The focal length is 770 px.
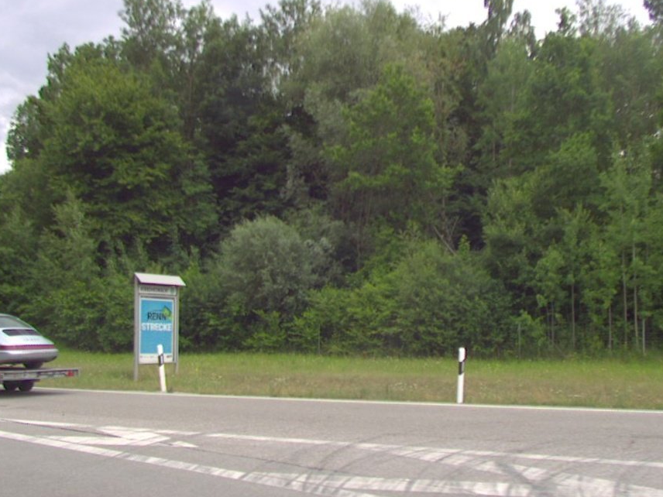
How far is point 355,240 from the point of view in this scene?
40379mm

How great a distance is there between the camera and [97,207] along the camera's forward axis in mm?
47379

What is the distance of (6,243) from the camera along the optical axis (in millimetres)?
43580

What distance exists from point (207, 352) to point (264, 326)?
355 centimetres

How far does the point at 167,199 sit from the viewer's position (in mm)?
46129

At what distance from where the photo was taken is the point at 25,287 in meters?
43.2

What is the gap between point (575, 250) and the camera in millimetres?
30247

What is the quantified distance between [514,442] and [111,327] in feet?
108

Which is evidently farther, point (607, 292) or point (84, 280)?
point (84, 280)

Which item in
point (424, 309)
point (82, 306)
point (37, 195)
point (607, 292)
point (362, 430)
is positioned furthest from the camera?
point (37, 195)

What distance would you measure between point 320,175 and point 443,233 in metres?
12.0

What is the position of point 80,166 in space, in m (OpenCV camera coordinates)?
(-14.43, -4.56, 44.33)

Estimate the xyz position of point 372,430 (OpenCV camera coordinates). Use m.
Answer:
(0.56, 2.41, 10.41)

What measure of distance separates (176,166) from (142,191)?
9.07 ft

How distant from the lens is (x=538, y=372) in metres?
24.4

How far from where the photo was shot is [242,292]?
3748 centimetres

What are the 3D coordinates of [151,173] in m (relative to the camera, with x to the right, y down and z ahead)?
(-10.41, -4.20, 44.67)

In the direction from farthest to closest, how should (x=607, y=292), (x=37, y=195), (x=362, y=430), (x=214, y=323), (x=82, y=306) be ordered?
(x=37, y=195) → (x=82, y=306) → (x=214, y=323) → (x=607, y=292) → (x=362, y=430)

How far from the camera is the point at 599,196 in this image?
110ft

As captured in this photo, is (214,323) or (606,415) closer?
(606,415)

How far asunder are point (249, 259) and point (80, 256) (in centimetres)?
1344

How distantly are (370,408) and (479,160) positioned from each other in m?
38.6
